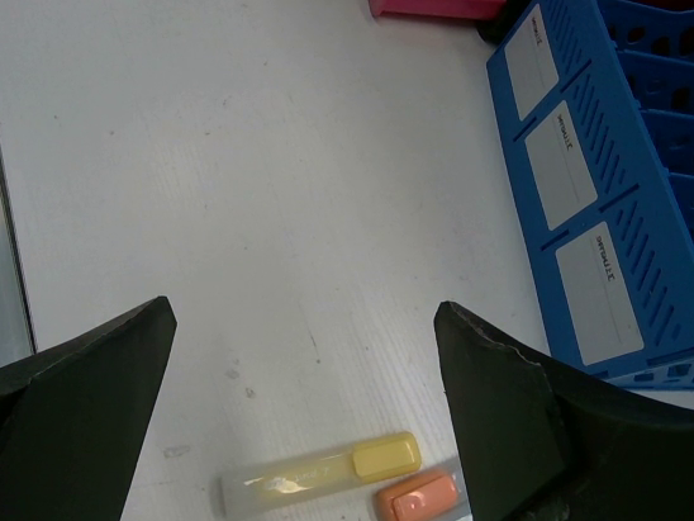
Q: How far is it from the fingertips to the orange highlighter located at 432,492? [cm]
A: roughly 19.4 cm
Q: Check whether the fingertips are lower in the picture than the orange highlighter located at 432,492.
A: no
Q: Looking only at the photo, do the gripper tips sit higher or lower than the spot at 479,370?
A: higher
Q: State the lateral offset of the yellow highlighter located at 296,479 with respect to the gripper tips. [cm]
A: 0.9 cm left
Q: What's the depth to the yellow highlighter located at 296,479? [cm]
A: roughly 28.1 cm
